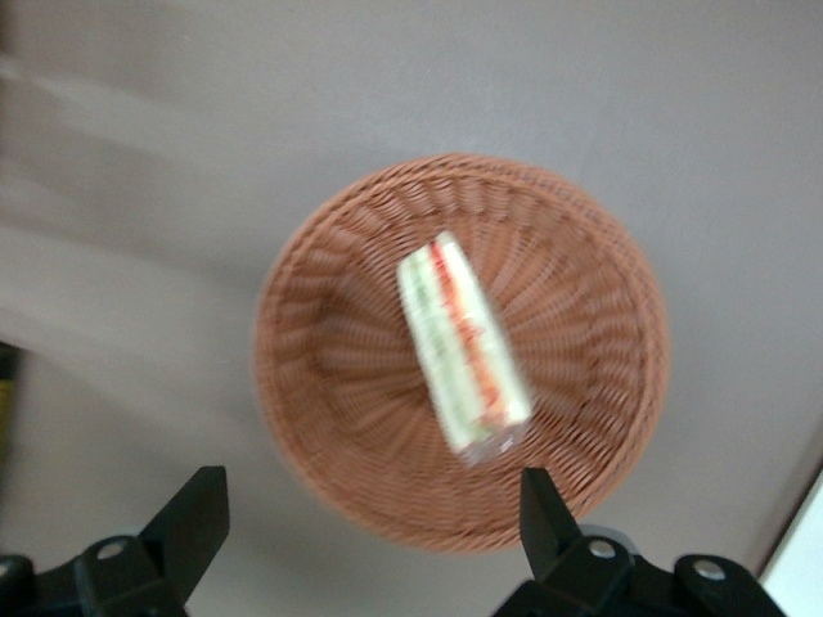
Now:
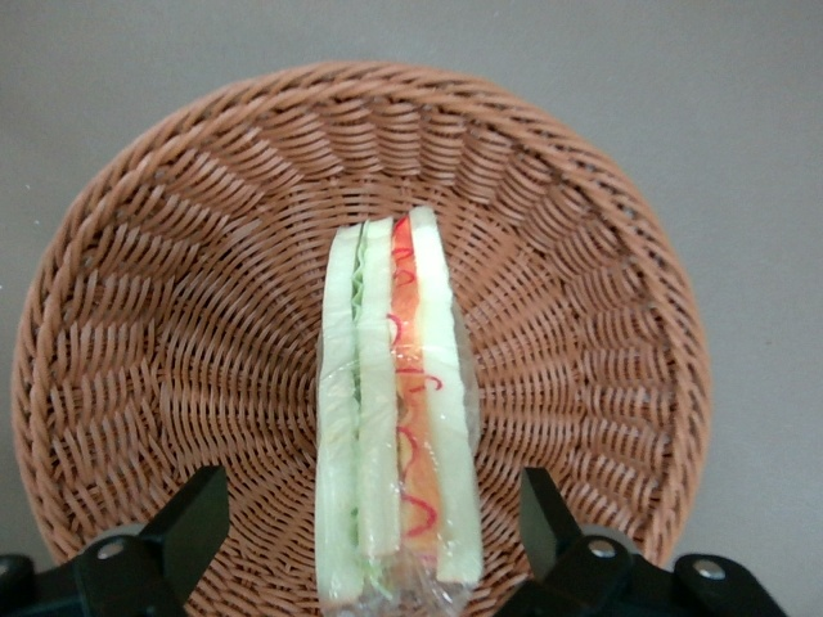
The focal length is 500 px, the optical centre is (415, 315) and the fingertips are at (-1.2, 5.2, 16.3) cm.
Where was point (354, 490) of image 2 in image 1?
[453, 397]
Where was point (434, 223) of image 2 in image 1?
[452, 239]
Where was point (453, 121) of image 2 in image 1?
[441, 181]
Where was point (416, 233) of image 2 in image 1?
[444, 249]
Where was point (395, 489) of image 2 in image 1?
[474, 389]
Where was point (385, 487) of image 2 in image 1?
[466, 392]
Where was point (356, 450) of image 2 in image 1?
[448, 379]
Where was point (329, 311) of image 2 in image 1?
[411, 313]
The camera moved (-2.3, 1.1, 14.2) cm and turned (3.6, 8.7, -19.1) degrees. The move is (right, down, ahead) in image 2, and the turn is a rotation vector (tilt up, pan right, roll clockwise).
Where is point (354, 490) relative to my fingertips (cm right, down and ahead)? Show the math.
Same point in image 1: (453, 397)
Lens distortion: small
Corrected for the turn = (453, 397) rotated by (-3.6, -8.7, 19.1) degrees = (344, 425)
Shift in y = 425 - 490 = -65 px
Pixels from centre = 425 - 315 = 110 px
Depth = (focal length * move down - pixels from centre * move ahead) / shift = (500 * 1.1 - 110 * 14.2) / (-65) = (550 - 1562) / (-65) = -1012 / (-65) = 15.6 cm
Right of the camera = (x - centre x) * depth / focal length = (354 - 415) * 15.6 / 500 = -1.9 cm
Down from the camera = (y - centre y) * depth / focal length = (490 - 315) * 15.6 / 500 = 5.5 cm
From the fingertips = (right, down, depth) - fingertips = (-1.9, 5.5, 15.6) - (-1.2, 5.2, 16.3) = (-0.7, 0.3, -0.7) cm
Would the fingertips close on that exact spot? yes
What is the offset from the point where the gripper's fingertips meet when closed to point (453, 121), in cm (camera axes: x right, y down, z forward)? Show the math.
Same point in image 1: (441, 181)
Lens distortion: small
Corrected for the turn = (441, 181) rotated by (-3.6, -8.7, 19.1) degrees = (403, 217)
Shift in y = 217 - 121 = 96 px
Pixels from centre = 217 - 315 = -98 px
Depth = (focal length * move down - pixels from centre * move ahead) / shift = (500 * 1.1 - (-98) * 14.2) / 96 = (550 - (-1391.6)) / 96 = 1941.6 / 96 = 20.2 cm
Right of the camera = (x - centre x) * depth / focal length = (453 - 415) * 20.2 / 500 = 1.5 cm
Down from the camera = (y - centre y) * depth / focal length = (121 - 315) * 20.2 / 500 = -7.8 cm
From the fingertips = (right, down, depth) - fingertips = (1.5, -7.8, 20.2) - (-1.2, 5.2, 16.3) = (2.7, -13.0, 3.9) cm
Would the fingertips close on that exact spot? no
